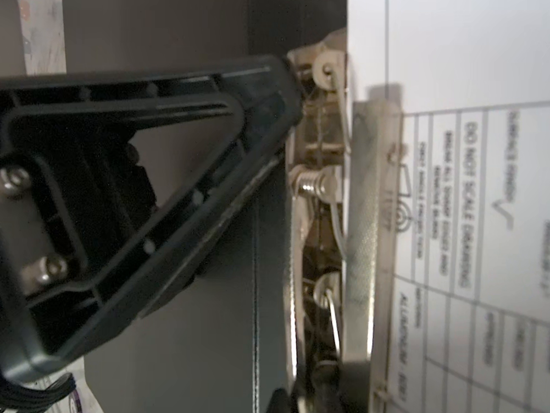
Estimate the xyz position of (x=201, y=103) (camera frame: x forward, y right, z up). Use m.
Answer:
(0.083, -0.016, 0.022)

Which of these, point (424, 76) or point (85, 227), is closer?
point (424, 76)

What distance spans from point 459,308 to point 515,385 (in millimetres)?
15

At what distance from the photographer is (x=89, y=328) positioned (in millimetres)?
81

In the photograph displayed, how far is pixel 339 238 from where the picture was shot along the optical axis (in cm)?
8.2

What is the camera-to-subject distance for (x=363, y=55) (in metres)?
0.076

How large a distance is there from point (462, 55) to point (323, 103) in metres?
0.030

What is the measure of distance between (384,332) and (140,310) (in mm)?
56

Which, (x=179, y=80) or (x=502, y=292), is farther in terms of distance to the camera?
(x=179, y=80)

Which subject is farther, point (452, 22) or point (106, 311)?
point (106, 311)

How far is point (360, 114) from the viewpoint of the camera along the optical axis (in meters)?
0.076

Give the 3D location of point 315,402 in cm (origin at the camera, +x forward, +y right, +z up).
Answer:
(8.7, 1.0, -4.3)

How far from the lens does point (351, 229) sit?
0.080 metres

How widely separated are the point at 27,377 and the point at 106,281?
0.085ft

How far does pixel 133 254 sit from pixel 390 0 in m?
0.073

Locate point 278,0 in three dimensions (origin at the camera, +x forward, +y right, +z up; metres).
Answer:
(0.093, 0.001, 0.049)

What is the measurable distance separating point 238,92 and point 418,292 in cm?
5.6

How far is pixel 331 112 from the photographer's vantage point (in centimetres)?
8.0

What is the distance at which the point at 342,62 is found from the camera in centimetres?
7.8

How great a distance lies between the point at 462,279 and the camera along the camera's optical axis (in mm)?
68

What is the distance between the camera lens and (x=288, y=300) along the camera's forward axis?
8.9 centimetres
